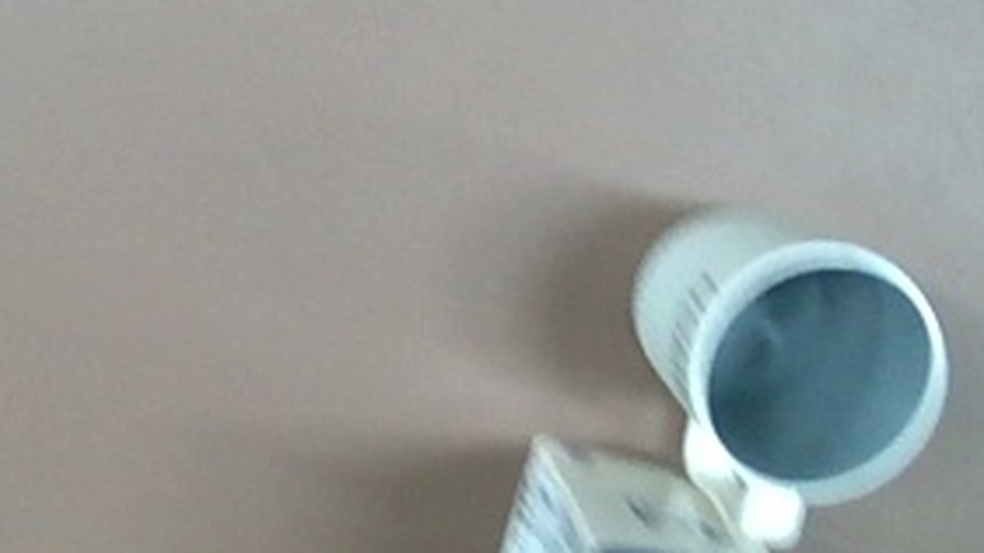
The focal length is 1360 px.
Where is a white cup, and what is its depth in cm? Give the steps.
Position in the image: (796, 348)
Endpoints: (704, 216), (870, 488)
Apparent size = sqrt((870 - 704)^2 + (488 - 216)^2) = 319 px
Actual size ≈ 11.3 cm
Depth = focal length * actual size / apparent size = 1360 * 11.3 / 319 = 48.2 cm
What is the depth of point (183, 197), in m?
0.523
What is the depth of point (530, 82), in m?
0.513
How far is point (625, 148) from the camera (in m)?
0.517
